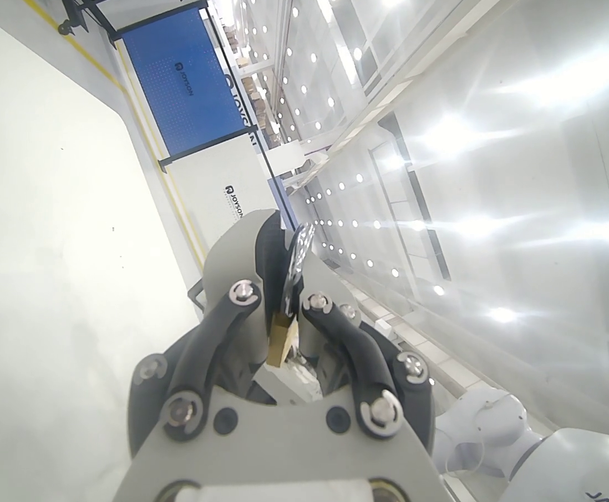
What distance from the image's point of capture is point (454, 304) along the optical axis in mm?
4991

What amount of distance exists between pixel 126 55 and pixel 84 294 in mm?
3629

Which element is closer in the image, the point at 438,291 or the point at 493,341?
the point at 493,341

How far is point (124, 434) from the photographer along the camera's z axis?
0.937ft

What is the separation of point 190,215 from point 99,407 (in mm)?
3048

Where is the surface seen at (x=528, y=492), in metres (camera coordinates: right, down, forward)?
(0.290, 0.313, 0.326)

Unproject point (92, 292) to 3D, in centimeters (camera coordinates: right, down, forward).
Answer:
(-26.2, 5.2, 30.9)

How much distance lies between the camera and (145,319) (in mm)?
410

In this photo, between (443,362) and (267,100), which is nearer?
(443,362)

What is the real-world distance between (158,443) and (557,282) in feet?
14.538

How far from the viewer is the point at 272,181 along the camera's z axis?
10.191 ft

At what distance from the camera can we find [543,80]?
2.439 meters

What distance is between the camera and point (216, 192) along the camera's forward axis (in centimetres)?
299.9

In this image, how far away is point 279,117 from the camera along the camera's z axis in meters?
6.476

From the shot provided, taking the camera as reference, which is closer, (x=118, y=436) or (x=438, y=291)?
(x=118, y=436)

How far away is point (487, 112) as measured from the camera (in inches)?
120.70

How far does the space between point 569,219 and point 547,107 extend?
47.74 inches

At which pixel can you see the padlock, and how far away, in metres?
(279, 340), 0.117 metres
